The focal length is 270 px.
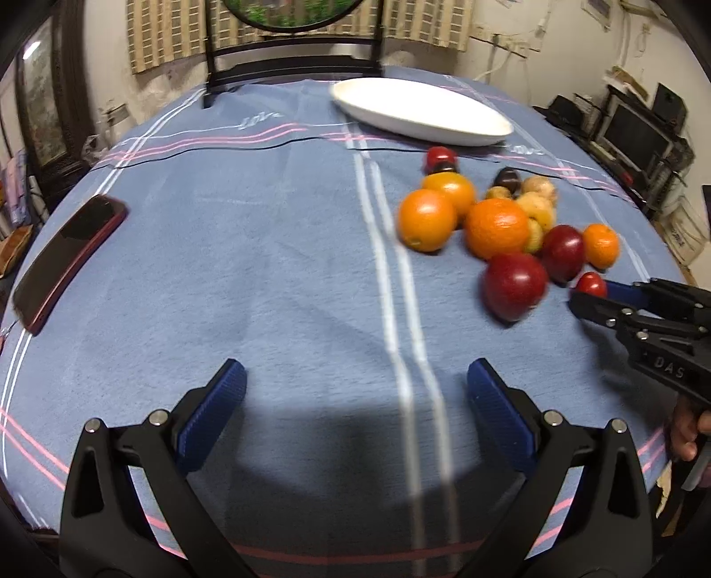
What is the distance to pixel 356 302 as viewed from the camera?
142mm

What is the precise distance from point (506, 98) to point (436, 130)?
19.36 inches

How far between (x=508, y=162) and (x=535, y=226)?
155 millimetres

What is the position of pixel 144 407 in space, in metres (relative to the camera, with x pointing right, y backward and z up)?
(-0.106, -0.096, -0.063)

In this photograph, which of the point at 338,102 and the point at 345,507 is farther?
the point at 338,102

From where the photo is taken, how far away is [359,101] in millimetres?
338

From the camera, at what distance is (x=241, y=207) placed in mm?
186

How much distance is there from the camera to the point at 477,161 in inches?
10.18

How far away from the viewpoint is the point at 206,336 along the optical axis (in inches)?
4.89

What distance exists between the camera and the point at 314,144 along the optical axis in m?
0.25

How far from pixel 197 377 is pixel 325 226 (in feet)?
0.39

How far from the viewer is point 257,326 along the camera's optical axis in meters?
0.13

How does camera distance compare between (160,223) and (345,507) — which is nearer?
(345,507)

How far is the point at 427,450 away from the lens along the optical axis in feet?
0.30

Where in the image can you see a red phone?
[66, 256]

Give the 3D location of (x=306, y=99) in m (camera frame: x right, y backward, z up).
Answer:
(-0.074, -0.342, 0.276)

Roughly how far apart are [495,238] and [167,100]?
1.44m

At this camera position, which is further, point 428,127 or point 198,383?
point 428,127
